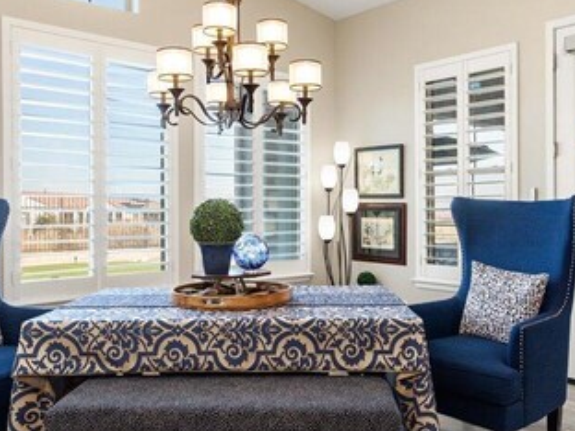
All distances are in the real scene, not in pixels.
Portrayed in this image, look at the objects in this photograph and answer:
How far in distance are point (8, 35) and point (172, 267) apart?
1894 mm

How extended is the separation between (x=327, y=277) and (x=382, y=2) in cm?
249

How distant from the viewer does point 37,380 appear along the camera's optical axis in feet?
7.85

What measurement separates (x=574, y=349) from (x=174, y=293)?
8.90 ft

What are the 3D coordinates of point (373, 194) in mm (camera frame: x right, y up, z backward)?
(765, 189, -5154)

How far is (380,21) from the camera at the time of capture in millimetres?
5101

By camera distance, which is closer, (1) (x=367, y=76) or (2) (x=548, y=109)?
(2) (x=548, y=109)

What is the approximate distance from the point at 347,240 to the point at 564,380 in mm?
2734

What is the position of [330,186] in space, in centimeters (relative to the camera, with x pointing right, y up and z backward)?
(37, 24, -497)

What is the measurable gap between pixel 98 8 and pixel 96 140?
3.09 feet

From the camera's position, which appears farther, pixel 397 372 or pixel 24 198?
pixel 24 198

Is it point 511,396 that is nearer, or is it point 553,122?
point 511,396

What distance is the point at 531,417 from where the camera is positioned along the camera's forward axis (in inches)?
103

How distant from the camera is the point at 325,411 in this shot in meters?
2.03

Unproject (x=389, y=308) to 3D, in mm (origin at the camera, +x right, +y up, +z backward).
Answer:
(452, -408, -2556)

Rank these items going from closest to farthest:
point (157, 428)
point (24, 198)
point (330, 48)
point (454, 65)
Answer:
1. point (157, 428)
2. point (24, 198)
3. point (454, 65)
4. point (330, 48)

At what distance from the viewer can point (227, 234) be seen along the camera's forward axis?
2.69 metres

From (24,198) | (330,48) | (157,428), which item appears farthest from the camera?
(330,48)

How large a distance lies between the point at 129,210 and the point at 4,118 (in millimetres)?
1001

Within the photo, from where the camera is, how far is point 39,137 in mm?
3814

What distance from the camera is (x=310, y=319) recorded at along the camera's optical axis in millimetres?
2351

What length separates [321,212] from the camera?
211 inches

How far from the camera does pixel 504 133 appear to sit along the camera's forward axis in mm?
4169
